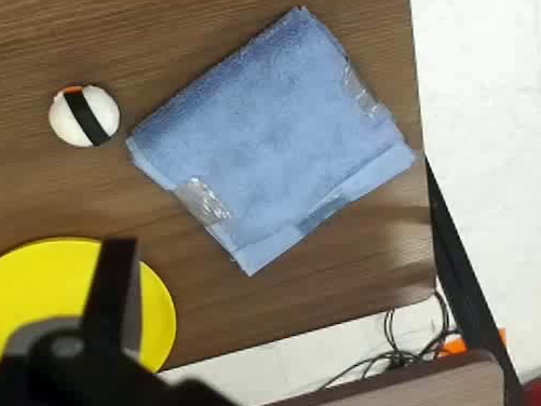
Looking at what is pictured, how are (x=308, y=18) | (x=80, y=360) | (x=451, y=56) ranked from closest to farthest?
1. (x=80, y=360)
2. (x=308, y=18)
3. (x=451, y=56)

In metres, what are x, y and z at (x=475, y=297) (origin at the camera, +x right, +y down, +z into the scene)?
(0.168, 0.077, 0.666)

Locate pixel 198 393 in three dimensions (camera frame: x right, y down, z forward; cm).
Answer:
(-0.9, 2.4, 9.8)

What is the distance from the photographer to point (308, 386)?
1606 mm

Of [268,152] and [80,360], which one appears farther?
[268,152]

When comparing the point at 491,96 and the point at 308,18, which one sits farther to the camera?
the point at 491,96

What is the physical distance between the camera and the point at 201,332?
69.8 cm

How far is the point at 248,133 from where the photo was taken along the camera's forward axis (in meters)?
0.56

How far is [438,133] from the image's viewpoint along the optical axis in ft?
4.52

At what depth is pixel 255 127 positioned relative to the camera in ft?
1.85

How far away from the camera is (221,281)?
2.208ft

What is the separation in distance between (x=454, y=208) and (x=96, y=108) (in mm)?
1051

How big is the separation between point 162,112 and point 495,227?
108.1cm

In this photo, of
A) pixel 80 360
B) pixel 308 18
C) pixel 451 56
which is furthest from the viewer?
pixel 451 56

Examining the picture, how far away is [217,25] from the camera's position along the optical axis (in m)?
0.55

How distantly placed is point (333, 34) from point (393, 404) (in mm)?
270

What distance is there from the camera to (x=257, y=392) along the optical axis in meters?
1.59

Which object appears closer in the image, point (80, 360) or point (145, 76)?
point (80, 360)

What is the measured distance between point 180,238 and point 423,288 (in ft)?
0.73

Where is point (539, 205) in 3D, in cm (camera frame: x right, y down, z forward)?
(49.6, 0.4, 150.2)

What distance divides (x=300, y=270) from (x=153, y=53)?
23.2cm

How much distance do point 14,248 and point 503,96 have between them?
0.97m

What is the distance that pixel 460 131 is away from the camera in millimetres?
1383
